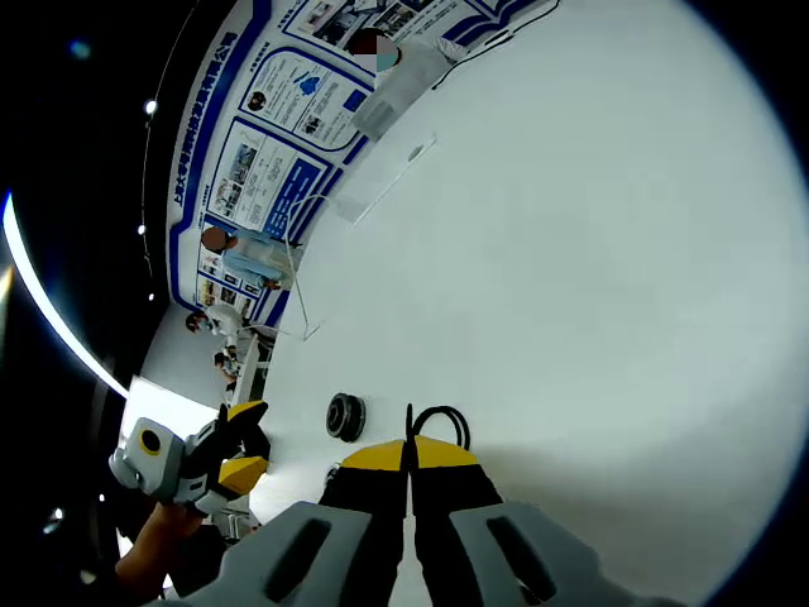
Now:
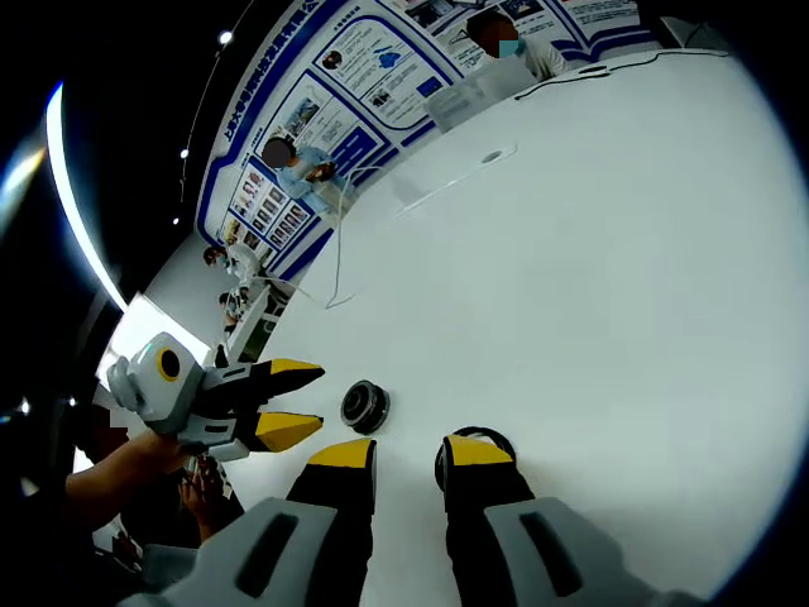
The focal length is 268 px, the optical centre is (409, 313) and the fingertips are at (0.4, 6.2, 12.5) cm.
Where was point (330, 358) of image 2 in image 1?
[314, 383]
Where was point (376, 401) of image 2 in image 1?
[351, 409]
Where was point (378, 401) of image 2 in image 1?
[353, 409]
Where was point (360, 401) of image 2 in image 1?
[338, 413]
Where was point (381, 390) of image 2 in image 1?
[354, 398]
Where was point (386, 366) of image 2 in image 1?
[357, 376]
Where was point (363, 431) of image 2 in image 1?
[349, 439]
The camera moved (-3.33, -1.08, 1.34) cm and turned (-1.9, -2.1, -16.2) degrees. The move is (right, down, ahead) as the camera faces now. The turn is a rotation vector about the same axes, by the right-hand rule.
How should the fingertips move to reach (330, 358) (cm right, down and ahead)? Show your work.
Match in image 1: (314, 383)
Lens distortion: too large to triangulate
Depth ≈ 33.2 cm
Right of the camera ≈ -10.2 cm
Down from the camera ≈ 5.8 cm
From the fingertips = (right, down, depth) - fingertips = (-10.2, 5.8, 33.2) - (0.4, 6.2, 12.5) = (-10.6, -0.4, 20.7) cm
Between the fingers? no
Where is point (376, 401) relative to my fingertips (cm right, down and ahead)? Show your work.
Match in image 1: (351, 409)
Lens distortion: too large to triangulate
Depth ≈ 19.6 cm
Right of the camera ≈ -2.6 cm
Down from the camera ≈ 6.7 cm
From the fingertips = (right, down, depth) - fingertips = (-2.6, 6.7, 19.6) - (0.4, 6.2, 12.5) = (-3.0, 0.5, 7.1) cm
Between the fingers? no
